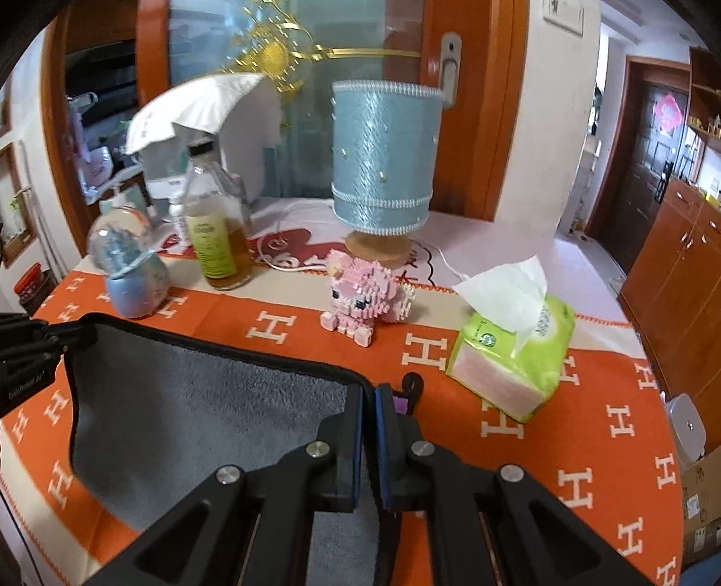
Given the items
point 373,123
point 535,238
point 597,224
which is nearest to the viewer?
point 373,123

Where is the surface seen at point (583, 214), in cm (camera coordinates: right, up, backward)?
(228.4, 86.8, -225.5)

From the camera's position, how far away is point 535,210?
526 mm

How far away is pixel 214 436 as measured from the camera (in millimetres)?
204

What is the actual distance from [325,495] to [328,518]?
0.470 feet

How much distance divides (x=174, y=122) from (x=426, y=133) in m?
0.413

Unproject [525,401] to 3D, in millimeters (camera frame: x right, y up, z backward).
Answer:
(146, -93, -213)

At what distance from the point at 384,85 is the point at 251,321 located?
305mm

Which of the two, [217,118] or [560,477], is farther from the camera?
[217,118]

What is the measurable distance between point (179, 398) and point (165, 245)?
1.242 feet

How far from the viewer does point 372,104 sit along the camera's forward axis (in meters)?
0.264

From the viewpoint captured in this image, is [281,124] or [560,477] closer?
[560,477]

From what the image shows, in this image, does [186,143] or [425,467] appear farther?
[186,143]

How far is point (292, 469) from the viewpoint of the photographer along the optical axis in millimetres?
65

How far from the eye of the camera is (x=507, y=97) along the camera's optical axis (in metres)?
0.396

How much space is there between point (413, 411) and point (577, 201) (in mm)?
3003

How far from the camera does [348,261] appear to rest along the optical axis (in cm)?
28.3

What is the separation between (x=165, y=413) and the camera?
0.701ft

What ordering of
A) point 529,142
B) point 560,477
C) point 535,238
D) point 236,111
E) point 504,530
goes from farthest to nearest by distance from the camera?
point 535,238, point 529,142, point 236,111, point 560,477, point 504,530

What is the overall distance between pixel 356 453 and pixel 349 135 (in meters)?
0.322

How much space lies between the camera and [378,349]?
300mm

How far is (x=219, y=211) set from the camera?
0.975ft

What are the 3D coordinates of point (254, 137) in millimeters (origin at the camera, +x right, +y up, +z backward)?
(-212, 315, -495)
